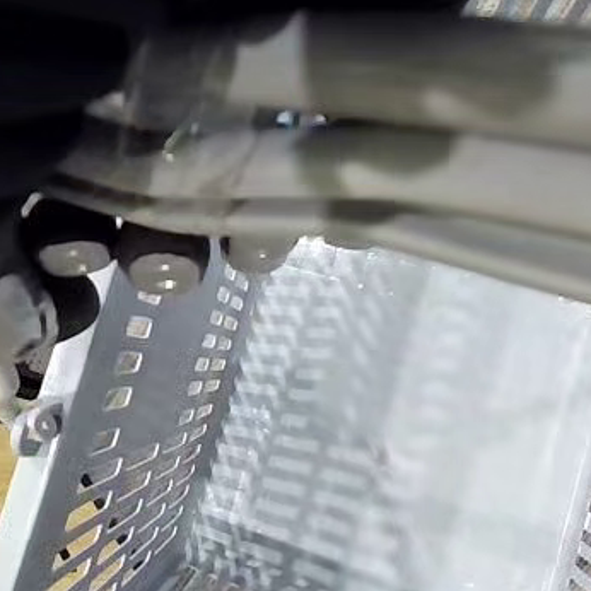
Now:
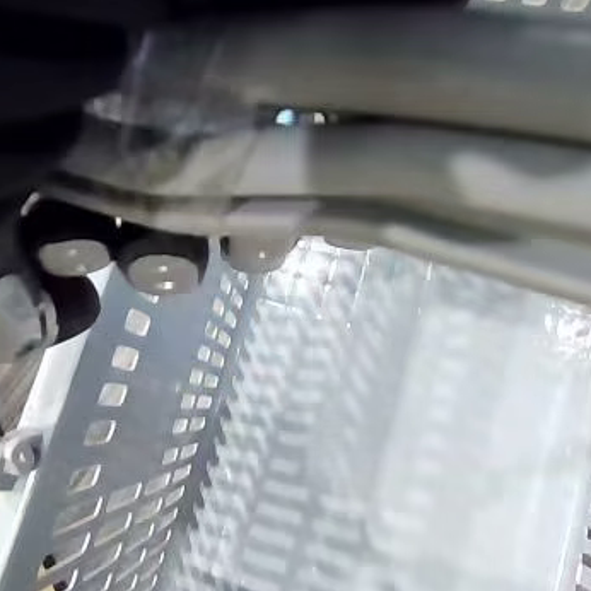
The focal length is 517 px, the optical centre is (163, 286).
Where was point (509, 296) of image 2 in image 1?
hidden
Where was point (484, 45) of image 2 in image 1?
on the gripper
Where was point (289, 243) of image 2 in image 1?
on the gripper
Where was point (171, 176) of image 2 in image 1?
moved
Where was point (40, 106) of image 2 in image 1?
on the gripper
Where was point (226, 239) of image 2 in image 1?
on the gripper
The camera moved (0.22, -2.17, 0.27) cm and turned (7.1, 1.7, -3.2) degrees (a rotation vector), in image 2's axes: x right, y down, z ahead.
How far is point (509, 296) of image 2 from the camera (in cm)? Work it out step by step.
In image 1: hidden, so can't triangulate
Depth ≈ 28.7 cm
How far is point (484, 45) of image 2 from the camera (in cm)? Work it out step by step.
In image 1: it moves with the camera, so can't triangulate
Depth ≈ 5.3 cm
